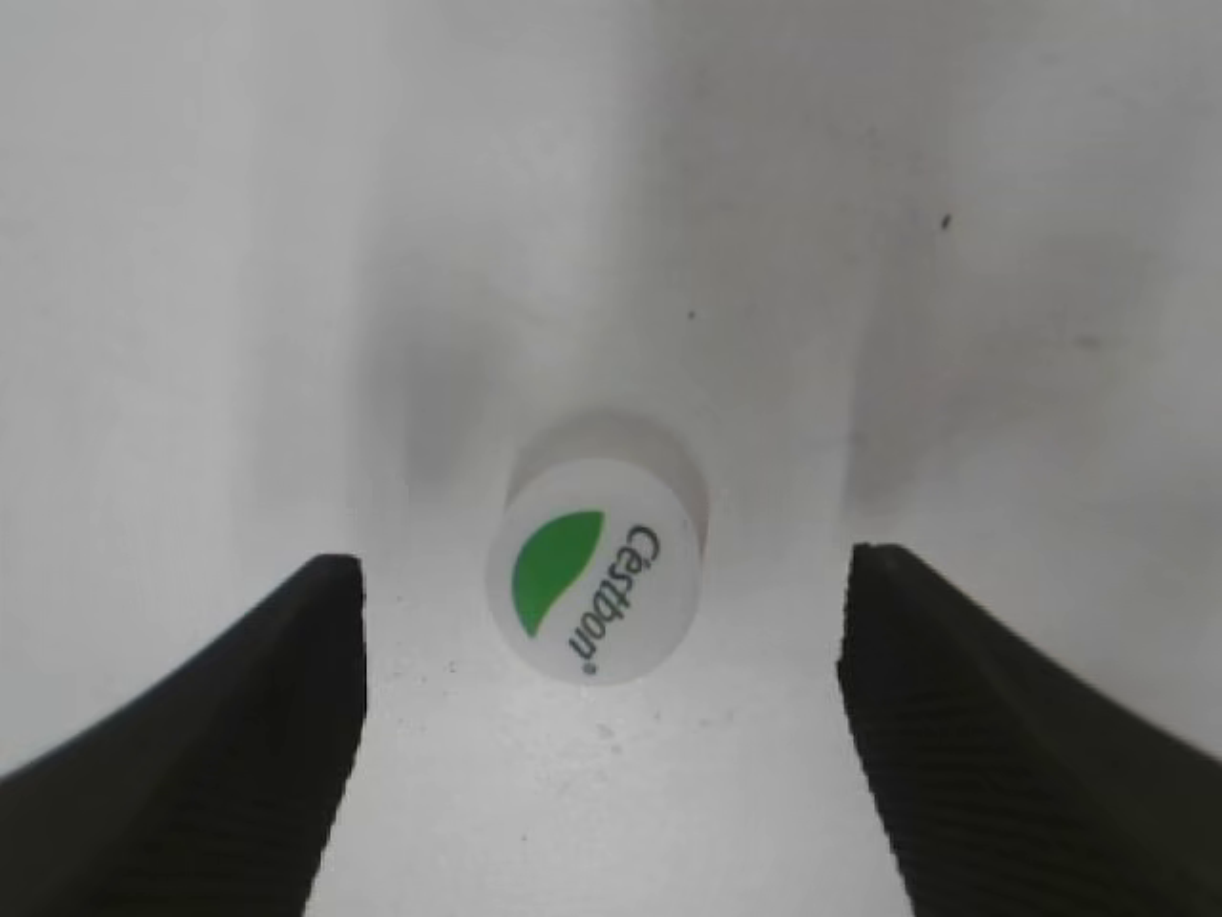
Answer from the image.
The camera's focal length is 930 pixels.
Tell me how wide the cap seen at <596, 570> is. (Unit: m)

about 0.030 metres

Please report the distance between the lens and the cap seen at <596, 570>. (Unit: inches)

about 5.2 inches

